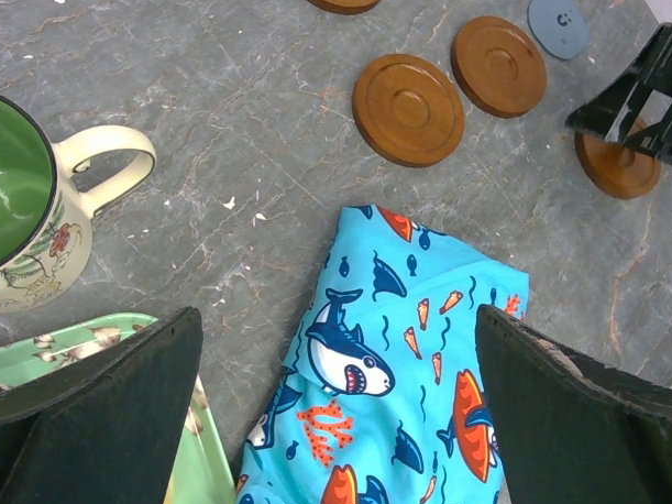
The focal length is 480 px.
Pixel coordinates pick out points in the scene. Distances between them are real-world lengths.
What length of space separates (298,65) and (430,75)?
0.412 ft

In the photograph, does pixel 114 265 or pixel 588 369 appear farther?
pixel 114 265

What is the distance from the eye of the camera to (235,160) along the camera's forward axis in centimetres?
37.9

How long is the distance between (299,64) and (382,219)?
0.536 feet

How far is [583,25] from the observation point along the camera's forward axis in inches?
21.55

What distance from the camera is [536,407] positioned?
0.100 metres

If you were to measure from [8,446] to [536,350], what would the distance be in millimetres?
95

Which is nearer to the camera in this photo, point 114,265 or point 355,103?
point 114,265

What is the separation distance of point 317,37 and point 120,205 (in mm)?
228

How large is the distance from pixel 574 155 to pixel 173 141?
400 millimetres

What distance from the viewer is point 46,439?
0.232 ft

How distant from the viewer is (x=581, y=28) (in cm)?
54.4

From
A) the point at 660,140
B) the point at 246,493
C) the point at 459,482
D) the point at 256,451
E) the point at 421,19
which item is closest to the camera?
the point at 246,493

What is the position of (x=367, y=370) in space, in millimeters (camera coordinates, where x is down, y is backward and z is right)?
(79, -319, 21)

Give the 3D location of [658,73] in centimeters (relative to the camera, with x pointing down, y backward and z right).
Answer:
(-14.6, -38.2, 26.3)

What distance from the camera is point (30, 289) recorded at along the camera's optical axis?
26.9cm

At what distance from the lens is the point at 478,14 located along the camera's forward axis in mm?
499

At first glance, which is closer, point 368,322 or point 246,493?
point 246,493

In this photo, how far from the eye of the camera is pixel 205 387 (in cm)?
33.4

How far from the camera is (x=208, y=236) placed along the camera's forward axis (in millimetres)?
359

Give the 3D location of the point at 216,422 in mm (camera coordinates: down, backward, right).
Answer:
(119, -332, -84)

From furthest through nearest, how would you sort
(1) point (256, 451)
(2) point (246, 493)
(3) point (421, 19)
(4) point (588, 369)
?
(3) point (421, 19) → (1) point (256, 451) → (2) point (246, 493) → (4) point (588, 369)

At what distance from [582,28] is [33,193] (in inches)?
22.92
